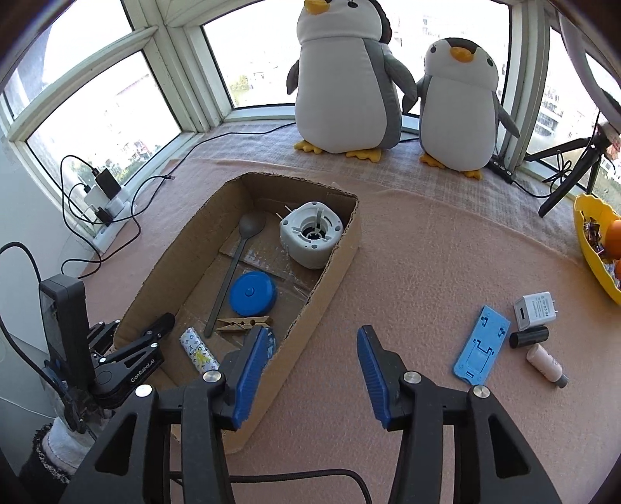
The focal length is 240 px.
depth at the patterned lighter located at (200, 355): 21 cm
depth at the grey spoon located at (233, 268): 27 cm
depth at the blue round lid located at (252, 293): 23 cm
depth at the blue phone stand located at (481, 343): 18 cm
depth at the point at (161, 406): 6 cm
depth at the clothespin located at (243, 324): 22 cm
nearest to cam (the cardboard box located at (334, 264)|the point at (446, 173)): the cardboard box located at (334, 264)
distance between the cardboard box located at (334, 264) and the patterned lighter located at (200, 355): 16 cm
